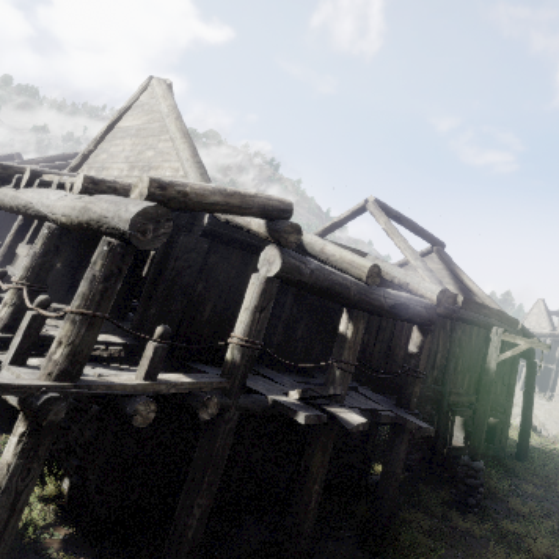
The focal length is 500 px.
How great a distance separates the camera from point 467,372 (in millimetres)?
16325

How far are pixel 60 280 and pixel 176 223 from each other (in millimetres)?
4000

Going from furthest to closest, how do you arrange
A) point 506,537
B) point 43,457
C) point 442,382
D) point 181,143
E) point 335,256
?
1. point 442,382
2. point 506,537
3. point 181,143
4. point 335,256
5. point 43,457

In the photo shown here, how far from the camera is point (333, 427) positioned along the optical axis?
9133 millimetres

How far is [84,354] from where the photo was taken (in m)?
6.46

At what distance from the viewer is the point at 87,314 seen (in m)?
6.39

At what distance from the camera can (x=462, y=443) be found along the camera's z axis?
1644 centimetres

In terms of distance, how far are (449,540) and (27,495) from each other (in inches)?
342

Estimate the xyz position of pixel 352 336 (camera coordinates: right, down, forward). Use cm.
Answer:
(139, 101, 926)

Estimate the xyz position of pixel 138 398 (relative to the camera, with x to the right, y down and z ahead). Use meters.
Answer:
(-1.65, 1.41, 6.69)

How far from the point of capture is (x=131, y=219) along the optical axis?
6.26 meters

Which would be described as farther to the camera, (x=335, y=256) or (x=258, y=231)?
(x=335, y=256)

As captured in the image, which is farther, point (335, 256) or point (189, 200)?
point (335, 256)

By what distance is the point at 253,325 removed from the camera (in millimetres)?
7800

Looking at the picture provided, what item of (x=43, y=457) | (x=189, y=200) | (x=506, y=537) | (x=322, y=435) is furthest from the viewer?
(x=506, y=537)

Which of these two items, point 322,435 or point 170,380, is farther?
point 322,435

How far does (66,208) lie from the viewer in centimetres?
783

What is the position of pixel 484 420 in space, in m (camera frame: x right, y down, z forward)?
(5.58, 3.75, 13.32)

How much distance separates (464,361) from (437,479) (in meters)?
3.63

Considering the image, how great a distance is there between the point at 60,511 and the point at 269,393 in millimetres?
4086

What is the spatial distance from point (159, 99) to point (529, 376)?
56.4 feet

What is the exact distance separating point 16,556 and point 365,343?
7823 millimetres

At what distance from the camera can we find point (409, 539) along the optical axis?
9914mm
